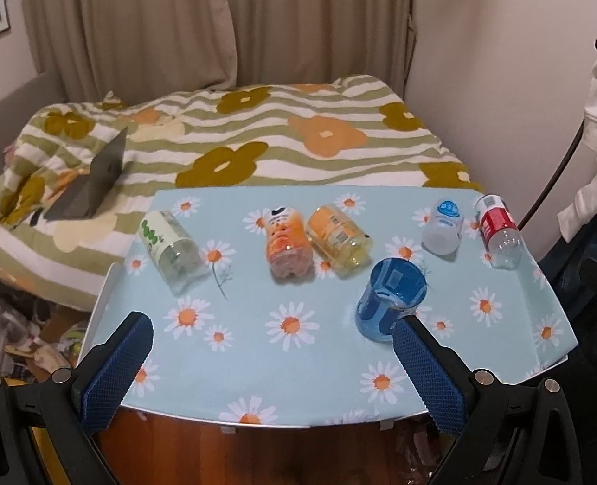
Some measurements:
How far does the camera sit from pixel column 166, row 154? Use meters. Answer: 0.943
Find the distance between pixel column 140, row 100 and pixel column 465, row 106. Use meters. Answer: 1.734
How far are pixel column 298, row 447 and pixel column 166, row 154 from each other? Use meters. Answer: 1.161
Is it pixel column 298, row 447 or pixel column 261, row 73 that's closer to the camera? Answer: pixel column 298, row 447
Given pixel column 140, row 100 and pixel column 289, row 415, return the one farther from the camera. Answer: pixel column 140, row 100
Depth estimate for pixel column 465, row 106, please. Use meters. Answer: 0.944
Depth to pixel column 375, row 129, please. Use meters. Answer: 1.045
